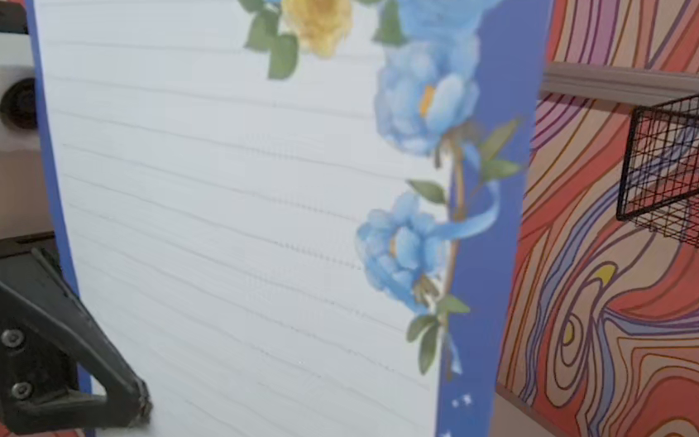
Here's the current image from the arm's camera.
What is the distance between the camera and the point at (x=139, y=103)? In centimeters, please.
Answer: It's about 15.6 centimeters away.
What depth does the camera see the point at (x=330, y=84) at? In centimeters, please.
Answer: Estimated at 11.2 centimeters.
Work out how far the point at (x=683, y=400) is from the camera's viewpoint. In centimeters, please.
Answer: Around 65.0 centimeters.
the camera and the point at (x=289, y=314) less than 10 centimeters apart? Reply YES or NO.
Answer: NO
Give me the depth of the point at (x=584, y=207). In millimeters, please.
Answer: 744 millimeters or so.
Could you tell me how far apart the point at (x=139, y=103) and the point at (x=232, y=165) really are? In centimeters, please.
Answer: 3.8 centimeters
